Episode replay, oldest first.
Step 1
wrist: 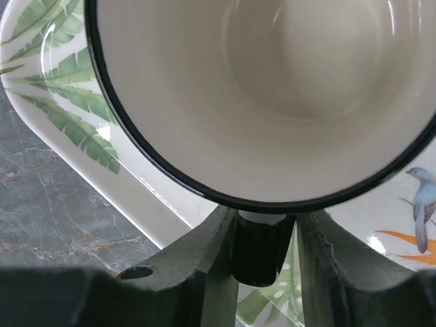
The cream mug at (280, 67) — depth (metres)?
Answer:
0.133 metres
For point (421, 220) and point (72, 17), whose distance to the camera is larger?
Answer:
point (72, 17)
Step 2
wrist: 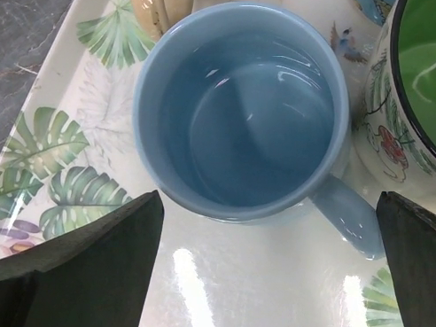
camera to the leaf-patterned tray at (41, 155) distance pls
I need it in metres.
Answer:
0.279 metres
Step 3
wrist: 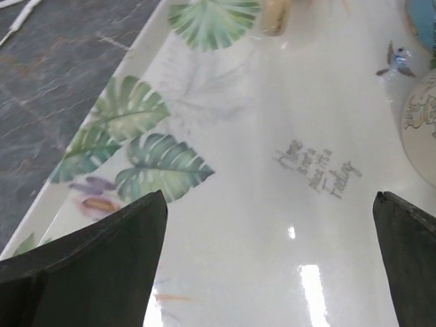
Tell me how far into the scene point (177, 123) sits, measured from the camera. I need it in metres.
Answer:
0.289 metres
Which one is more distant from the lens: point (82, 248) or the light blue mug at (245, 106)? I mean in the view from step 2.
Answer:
the light blue mug at (245, 106)
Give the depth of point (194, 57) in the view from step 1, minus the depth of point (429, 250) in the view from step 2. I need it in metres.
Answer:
0.024 metres
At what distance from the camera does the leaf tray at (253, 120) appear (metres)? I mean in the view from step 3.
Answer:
0.283 metres
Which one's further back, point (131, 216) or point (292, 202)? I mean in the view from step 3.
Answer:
point (292, 202)
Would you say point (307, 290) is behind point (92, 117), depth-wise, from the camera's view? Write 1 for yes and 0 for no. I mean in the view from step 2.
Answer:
0
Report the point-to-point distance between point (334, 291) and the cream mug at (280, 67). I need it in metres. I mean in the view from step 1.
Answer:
0.092 metres
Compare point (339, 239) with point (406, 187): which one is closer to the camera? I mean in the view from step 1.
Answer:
point (339, 239)
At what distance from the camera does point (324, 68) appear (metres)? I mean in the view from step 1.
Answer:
0.128 metres
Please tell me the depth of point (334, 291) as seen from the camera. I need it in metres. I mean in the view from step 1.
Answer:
0.059 metres
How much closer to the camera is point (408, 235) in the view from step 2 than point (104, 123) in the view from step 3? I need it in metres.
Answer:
0.182 metres
